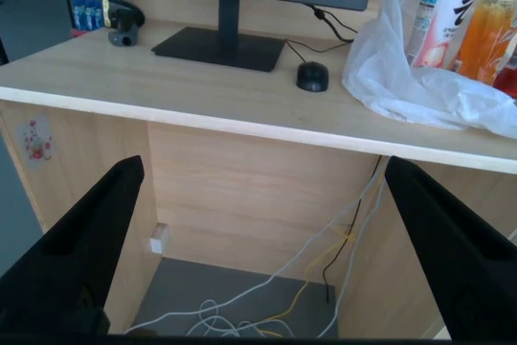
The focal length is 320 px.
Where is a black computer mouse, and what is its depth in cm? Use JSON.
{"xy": [312, 78], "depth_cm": 50.7}
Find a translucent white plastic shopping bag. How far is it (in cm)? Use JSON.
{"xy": [416, 86], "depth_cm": 43.1}
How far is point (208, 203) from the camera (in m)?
1.15
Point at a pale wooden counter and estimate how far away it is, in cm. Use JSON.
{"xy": [177, 91], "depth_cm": 45.7}
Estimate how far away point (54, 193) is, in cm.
62.1
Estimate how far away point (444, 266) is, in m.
0.10
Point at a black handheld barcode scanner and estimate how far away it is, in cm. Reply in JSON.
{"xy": [124, 23], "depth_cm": 62.3}
